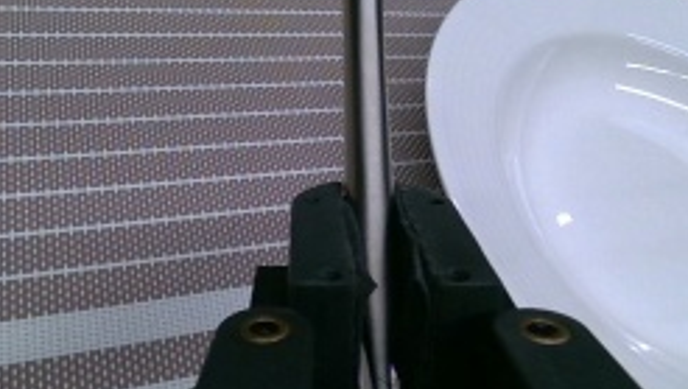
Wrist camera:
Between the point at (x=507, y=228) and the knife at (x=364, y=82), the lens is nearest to the knife at (x=364, y=82).
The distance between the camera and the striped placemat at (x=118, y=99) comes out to 0.20 metres.
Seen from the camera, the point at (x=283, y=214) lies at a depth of 0.19 metres.
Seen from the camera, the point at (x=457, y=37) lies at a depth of 0.21 metres.
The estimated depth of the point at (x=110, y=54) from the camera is 0.21 metres.
